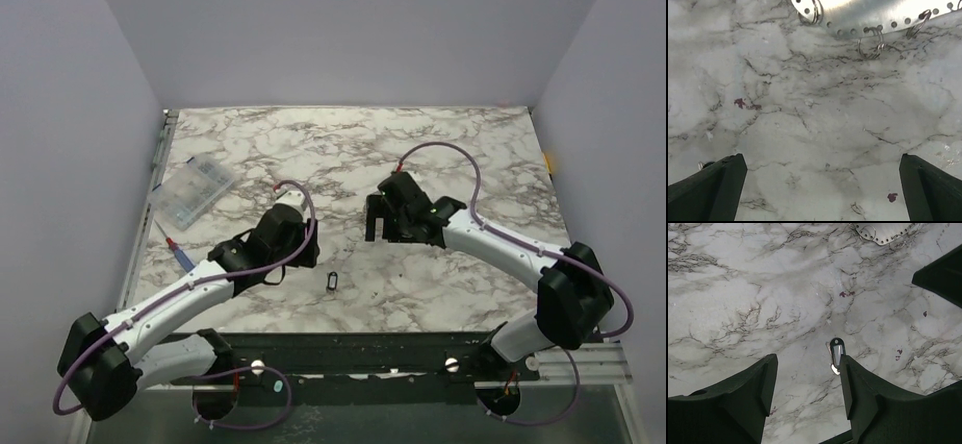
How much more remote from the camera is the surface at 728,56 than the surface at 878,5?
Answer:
4.0 cm.
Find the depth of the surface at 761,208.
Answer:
27.0 cm.
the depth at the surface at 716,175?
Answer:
11.9 cm.
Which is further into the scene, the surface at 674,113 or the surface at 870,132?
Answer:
The surface at 674,113.
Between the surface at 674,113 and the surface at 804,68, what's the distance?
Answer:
13.4 cm.
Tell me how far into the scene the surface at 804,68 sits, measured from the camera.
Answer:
22.6 cm.
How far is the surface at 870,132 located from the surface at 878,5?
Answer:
9.4 cm.
